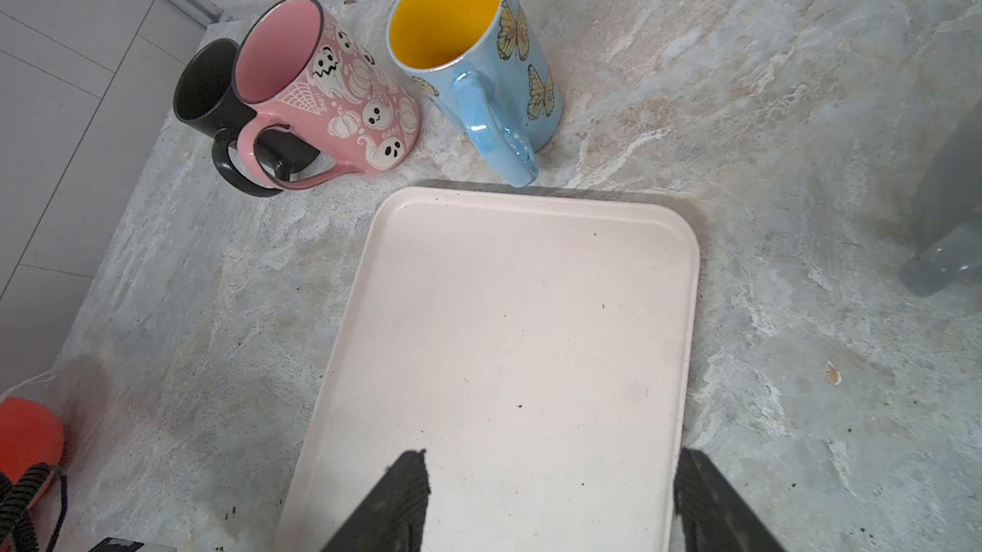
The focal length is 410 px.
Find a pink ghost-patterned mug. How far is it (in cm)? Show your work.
Pixel: (344, 108)
Endpoints: (248, 169), (368, 53)
Apparent size = √((368 − 248)² + (169 − 53)²) = 167 px
Real size ≈ 11.8 cm
Depth = focal length × real size ÷ apparent size = 410 × 11.8 ÷ 167 = 29.0 cm
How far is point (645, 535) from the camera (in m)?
0.236
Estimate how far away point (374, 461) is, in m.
0.307
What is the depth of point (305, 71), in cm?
28.4
